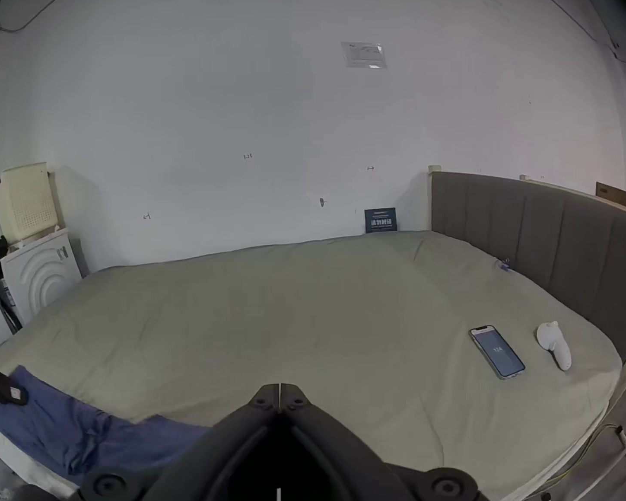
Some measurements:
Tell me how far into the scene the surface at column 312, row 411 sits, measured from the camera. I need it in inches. Around 3.0 inches.
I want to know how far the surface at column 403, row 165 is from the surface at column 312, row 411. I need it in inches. That's roughly 53.7 inches.
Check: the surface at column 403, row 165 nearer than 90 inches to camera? Yes.
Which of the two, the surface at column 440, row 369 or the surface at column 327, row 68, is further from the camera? My answer is the surface at column 327, row 68.
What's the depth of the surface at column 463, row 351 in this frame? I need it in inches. Roughly 16.0 inches.
